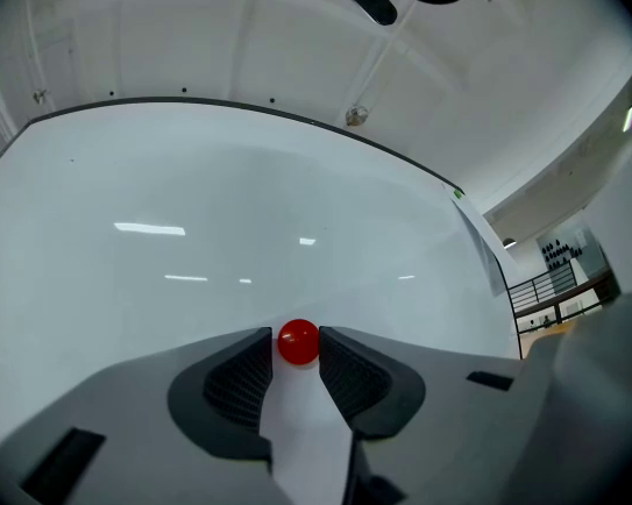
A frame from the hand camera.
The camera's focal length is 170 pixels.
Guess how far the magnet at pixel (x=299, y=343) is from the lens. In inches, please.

Roughly 4.5 in from the viewpoint.

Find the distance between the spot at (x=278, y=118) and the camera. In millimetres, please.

Somewhere near 230 mm.

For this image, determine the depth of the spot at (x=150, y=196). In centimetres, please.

I'd say 10.8 cm.

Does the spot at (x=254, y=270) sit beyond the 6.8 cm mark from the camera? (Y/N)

Y

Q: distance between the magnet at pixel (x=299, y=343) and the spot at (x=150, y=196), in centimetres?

They're about 17.0 cm apart.

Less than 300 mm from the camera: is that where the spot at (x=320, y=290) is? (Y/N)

Y

